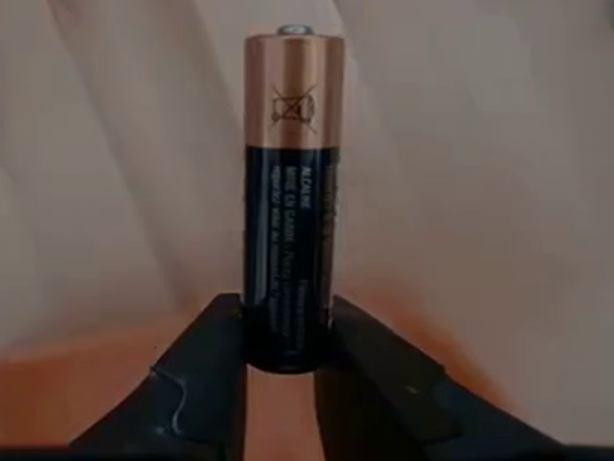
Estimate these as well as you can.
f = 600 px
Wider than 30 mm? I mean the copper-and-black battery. no
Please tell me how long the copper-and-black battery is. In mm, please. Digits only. 48
